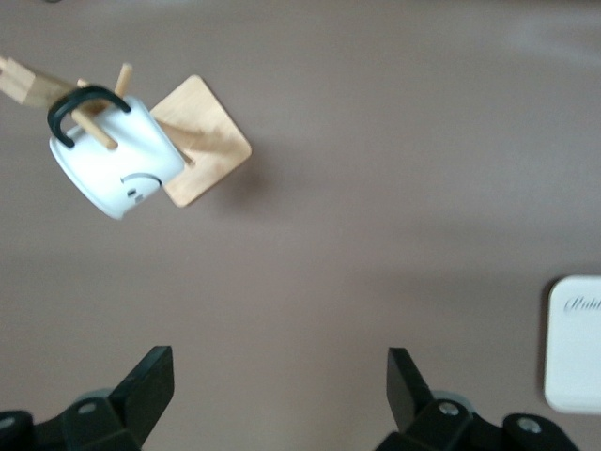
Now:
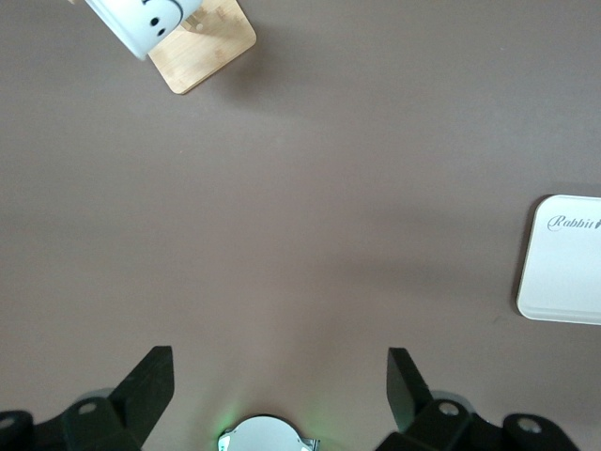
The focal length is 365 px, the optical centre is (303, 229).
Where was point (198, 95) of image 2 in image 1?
[201, 205]
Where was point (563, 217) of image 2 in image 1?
[581, 298]
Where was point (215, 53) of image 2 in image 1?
[214, 166]
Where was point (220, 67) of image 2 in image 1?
[219, 178]
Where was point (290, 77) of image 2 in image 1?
[286, 182]
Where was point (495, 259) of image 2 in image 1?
[513, 347]
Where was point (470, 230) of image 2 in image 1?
[482, 318]
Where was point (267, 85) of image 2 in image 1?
[265, 192]
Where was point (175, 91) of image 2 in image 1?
[178, 204]
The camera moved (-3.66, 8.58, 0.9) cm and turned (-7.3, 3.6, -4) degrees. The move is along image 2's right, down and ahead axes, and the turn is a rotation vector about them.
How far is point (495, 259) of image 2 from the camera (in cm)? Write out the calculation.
In image 1: (513, 347)
Lens distortion: small
Corrected for the turn = (513, 347) rotated by (7.3, -3.6, 4) degrees = (471, 307)
Disparity in y = 307 - 259 = 48 px
Pixels from centre = 307 - 229 = 78 px
Depth = (focal length × move down - pixels from centre × move ahead) / disparity = (365 × 8.58 - 78 × 0.9) / 48 = (3131.7 - 70.2) / 48 = 3061.5 / 48 = 63.8 cm
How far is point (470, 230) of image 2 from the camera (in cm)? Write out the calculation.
In image 1: (482, 318)
Lens distortion: small
Corrected for the turn = (482, 318) rotated by (7.3, -3.6, 4) degrees = (446, 279)
Disparity in y = 279 - 230 = 49 px
Pixels from centre = 279 - 229 = 50 px
Depth = (focal length × move down - pixels from centre × move ahead) / disparity = (365 × 8.58 - 50 × 0.9) / 49 = (3131.7 - 45) / 49 = 3086.7 / 49 = 63.0 cm
